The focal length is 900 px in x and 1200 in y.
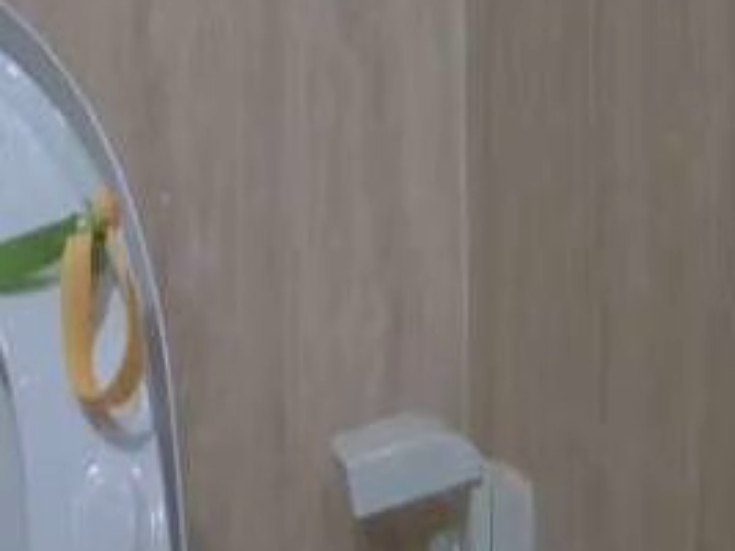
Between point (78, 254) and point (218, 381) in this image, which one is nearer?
point (78, 254)

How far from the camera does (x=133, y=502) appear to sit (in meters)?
0.479

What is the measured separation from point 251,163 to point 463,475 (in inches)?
11.81

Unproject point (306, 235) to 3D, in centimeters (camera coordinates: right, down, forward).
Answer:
(-6.0, -2.8, 86.9)

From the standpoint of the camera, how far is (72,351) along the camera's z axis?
19.39 inches

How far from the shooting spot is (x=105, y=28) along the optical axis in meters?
0.829

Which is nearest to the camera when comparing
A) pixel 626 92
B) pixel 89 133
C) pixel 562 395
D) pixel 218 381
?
pixel 89 133

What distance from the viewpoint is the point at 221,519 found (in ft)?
2.756

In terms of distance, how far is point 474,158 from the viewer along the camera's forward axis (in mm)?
881

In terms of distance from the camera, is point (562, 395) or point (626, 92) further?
point (562, 395)

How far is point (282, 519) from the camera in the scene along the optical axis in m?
0.854

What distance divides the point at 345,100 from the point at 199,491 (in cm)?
31.7

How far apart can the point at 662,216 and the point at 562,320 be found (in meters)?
0.141

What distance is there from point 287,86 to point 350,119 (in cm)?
6.6

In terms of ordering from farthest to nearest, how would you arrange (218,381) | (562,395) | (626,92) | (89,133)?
(218,381) > (562,395) > (626,92) > (89,133)

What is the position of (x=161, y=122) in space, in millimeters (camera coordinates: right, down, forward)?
(-197, -109, 840)

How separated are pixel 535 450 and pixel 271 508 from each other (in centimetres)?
26.4

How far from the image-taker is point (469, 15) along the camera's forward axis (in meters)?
0.888

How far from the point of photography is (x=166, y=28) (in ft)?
2.763

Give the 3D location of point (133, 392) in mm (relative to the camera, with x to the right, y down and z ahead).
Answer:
(-133, 50, 490)

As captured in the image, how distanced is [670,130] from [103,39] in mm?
513

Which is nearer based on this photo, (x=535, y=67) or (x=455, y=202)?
(x=535, y=67)

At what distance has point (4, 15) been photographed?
56.8cm
